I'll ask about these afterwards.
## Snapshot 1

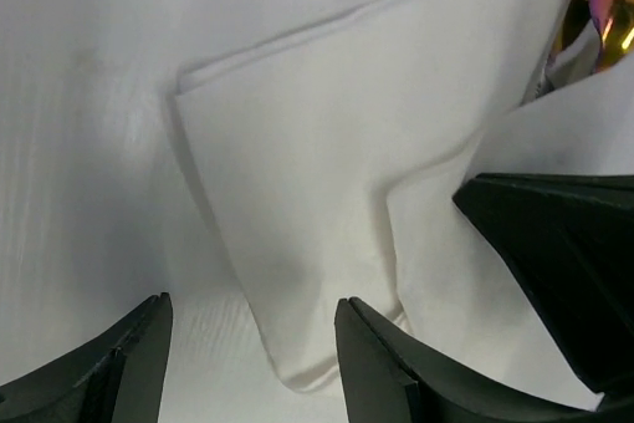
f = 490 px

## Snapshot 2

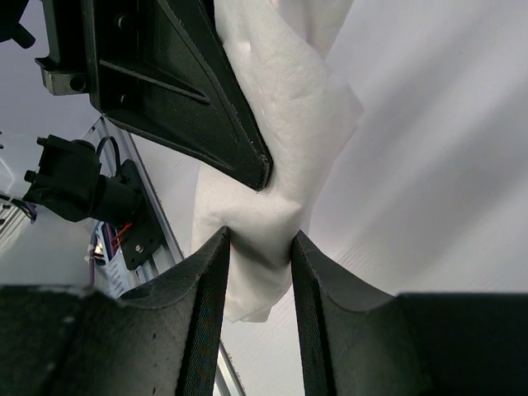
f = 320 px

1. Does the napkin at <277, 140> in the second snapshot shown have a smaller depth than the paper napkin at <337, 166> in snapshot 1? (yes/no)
Yes.
